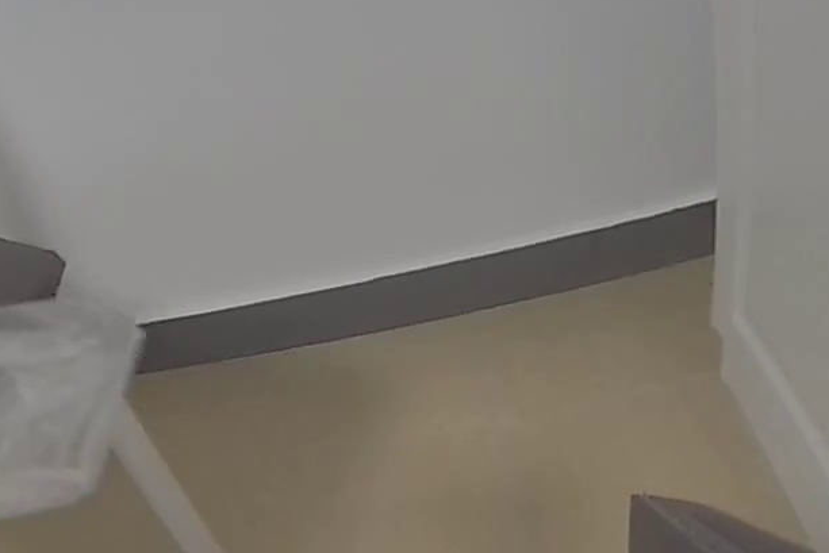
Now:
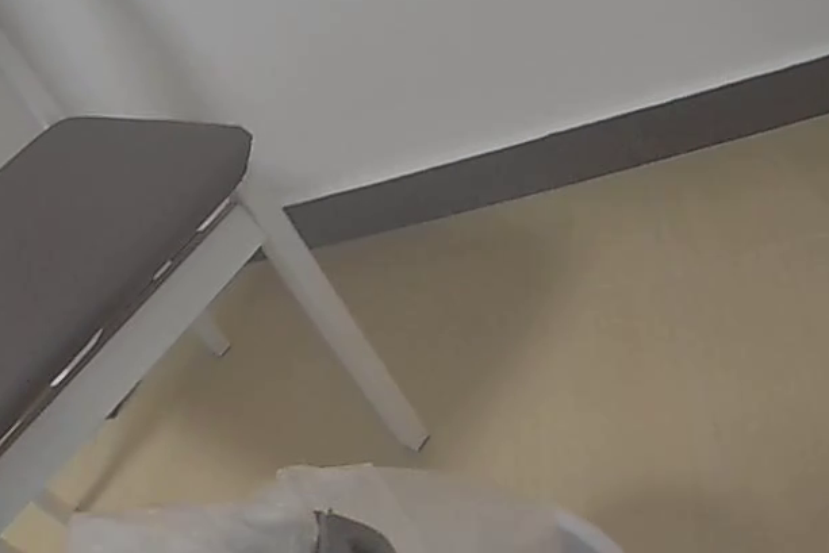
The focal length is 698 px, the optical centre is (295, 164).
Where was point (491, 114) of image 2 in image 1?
[322, 253]
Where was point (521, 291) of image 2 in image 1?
[342, 434]
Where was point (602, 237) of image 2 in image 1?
[427, 382]
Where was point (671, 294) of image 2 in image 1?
[493, 443]
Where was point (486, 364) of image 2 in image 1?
[302, 509]
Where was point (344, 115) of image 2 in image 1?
[173, 242]
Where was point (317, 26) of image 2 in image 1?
[153, 149]
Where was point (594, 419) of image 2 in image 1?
out of view
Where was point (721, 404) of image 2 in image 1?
out of view
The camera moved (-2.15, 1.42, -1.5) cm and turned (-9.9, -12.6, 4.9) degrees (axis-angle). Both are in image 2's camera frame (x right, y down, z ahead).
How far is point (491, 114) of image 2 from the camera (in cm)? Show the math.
Match in image 1: (322, 253)
Lens distortion: small
With the camera's turn undone = (322, 253) rotated by (9.9, 12.6, -4.9) degrees = (482, 123)
Parallax in x = 482 - 491 = -9 px, too small to triangulate
Estimated depth ≈ 89.8 cm
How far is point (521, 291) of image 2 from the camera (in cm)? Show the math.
Match in image 1: (342, 434)
Lens distortion: too large to triangulate
Estimated depth ≈ 84.5 cm
